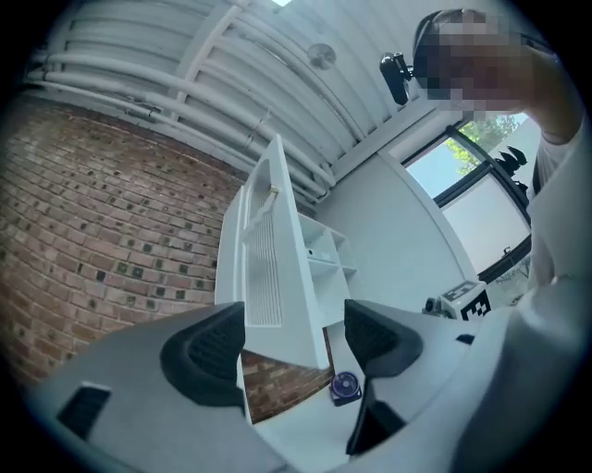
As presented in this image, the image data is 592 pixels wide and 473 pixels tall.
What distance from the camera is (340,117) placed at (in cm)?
125.0

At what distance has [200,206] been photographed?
0.747 m

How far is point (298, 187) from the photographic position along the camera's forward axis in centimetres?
152.5

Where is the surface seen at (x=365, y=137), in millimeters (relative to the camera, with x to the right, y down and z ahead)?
(866, -1216, 1436)

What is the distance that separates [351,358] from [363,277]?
2.412 feet

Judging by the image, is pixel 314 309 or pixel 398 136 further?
pixel 398 136

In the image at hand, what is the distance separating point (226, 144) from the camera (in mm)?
1000

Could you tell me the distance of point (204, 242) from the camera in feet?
2.184

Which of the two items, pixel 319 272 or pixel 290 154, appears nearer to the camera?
pixel 319 272

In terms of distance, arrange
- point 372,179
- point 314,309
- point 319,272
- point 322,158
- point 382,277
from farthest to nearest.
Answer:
point 322,158, point 372,179, point 382,277, point 319,272, point 314,309

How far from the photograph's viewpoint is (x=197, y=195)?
2.515 ft

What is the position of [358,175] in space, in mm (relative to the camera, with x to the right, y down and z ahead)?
(759, -714, 1561)

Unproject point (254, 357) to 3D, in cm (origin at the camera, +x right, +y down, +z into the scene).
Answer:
(-21.9, 64.8, 57.3)

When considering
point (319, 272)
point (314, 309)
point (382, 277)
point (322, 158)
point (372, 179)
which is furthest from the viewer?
point (322, 158)

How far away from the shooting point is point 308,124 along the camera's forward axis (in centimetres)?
128.0

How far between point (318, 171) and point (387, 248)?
39.46 inches

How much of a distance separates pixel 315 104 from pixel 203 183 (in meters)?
1.308

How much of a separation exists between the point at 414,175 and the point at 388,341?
2054 mm

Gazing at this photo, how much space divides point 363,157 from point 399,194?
659 mm

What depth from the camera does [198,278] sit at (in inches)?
21.86

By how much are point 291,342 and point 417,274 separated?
1.244 m

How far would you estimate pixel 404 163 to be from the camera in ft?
4.641

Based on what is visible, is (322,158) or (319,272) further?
(322,158)
